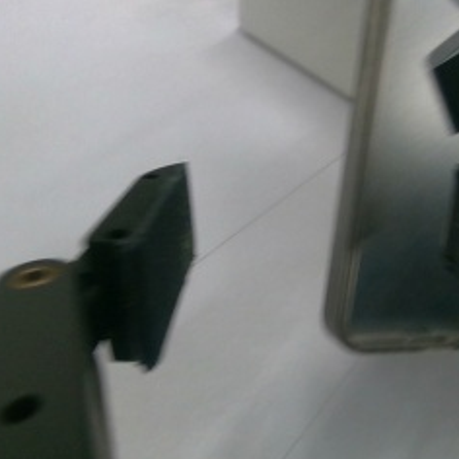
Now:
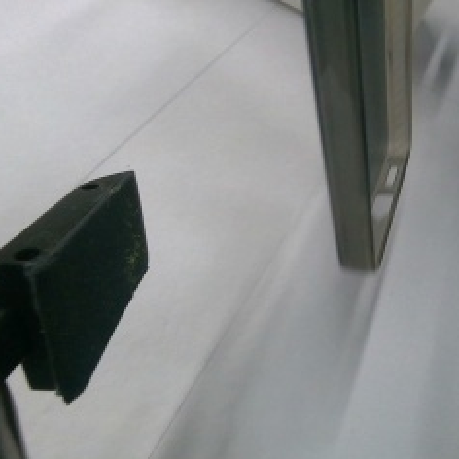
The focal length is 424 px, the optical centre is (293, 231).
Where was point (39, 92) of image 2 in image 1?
hidden
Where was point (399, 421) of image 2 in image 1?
out of view
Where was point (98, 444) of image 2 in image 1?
out of view
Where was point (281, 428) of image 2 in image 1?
out of view
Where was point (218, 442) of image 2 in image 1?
out of view
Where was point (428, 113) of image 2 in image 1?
out of view
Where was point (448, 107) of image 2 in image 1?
out of view
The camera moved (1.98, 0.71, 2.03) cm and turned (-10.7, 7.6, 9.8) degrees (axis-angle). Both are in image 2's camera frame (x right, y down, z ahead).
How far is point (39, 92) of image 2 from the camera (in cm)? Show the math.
In image 1: hidden, so can't triangulate
Depth ≈ 21.4 cm
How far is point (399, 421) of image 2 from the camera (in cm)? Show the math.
In image 1: out of view, so can't triangulate
Depth ≈ 16.6 cm
